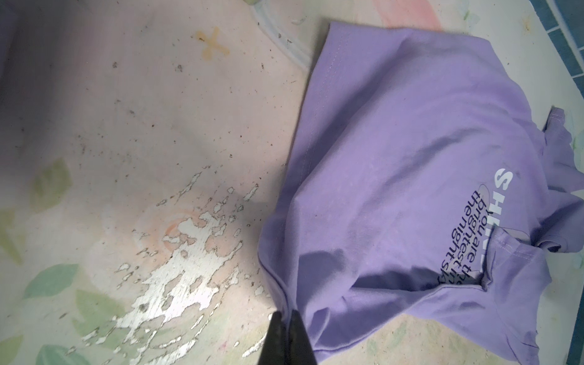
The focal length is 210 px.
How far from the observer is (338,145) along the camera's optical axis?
0.18 metres

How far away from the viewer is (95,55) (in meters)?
0.13

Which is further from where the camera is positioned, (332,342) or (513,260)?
(513,260)

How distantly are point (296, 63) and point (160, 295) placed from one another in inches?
7.91

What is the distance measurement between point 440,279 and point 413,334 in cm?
7.3

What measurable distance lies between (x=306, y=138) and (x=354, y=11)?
0.13m

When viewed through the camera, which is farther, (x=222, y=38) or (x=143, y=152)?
(x=222, y=38)

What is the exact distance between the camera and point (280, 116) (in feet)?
0.59

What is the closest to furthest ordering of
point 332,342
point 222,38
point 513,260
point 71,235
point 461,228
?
point 71,235 → point 222,38 → point 332,342 → point 461,228 → point 513,260

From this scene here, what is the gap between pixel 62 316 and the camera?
0.399 ft

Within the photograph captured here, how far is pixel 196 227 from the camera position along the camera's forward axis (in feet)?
0.50

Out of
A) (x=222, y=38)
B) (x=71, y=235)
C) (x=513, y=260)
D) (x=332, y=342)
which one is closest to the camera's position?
(x=71, y=235)

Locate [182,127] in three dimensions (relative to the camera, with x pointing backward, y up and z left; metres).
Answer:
(-0.149, 0.036, 0.079)

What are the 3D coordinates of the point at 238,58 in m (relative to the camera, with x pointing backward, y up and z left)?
(-0.164, 0.089, 0.042)

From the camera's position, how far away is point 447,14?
265mm

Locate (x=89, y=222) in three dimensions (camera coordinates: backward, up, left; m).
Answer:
(-0.127, -0.024, 0.129)

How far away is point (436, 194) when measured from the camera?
0.798 ft

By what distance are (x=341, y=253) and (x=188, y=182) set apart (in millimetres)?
142

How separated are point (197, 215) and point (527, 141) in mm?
438

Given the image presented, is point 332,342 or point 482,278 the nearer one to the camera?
point 332,342

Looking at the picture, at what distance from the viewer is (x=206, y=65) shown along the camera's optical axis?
6.11 inches

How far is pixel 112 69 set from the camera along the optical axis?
5.21 inches

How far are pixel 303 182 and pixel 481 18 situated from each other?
334 millimetres
